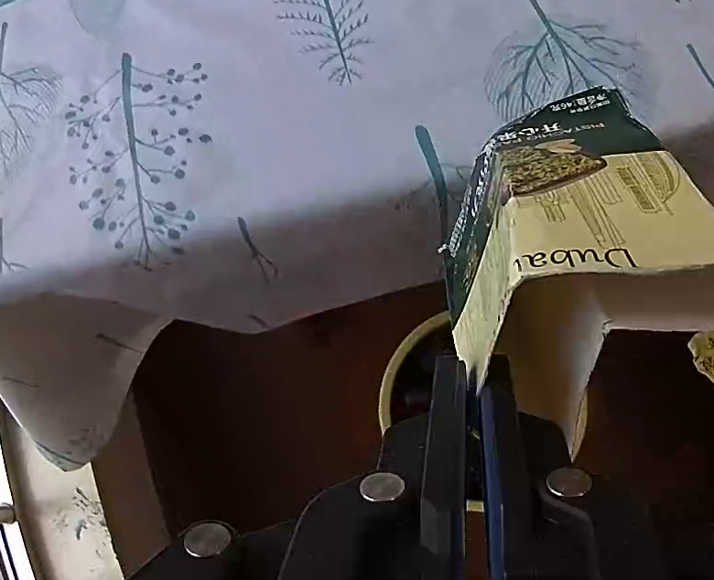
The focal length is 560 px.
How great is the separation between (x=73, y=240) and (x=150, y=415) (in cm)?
68.6

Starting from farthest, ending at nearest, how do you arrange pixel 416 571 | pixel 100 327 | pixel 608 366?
pixel 608 366, pixel 100 327, pixel 416 571

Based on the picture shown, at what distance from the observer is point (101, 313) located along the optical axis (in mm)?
338

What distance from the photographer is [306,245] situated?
0.279 metres

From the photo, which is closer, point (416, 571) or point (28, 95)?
point (416, 571)

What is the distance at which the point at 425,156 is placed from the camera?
26.0 cm

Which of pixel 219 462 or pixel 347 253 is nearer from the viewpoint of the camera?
pixel 347 253

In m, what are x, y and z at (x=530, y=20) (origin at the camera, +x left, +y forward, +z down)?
(-0.093, 0.279, -0.150)

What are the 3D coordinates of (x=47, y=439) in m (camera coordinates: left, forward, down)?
(0.247, 0.387, 0.120)

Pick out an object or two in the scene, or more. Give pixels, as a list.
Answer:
- round yellow-rimmed bin [390, 379]

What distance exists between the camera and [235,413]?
3.021ft

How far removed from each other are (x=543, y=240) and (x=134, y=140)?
0.231m

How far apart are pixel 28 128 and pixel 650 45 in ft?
1.197

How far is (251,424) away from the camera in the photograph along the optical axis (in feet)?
3.007

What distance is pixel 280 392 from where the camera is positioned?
92.7 centimetres

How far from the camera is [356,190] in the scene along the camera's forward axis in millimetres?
259

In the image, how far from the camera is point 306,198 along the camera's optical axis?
259mm

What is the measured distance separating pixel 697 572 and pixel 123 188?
0.906 ft
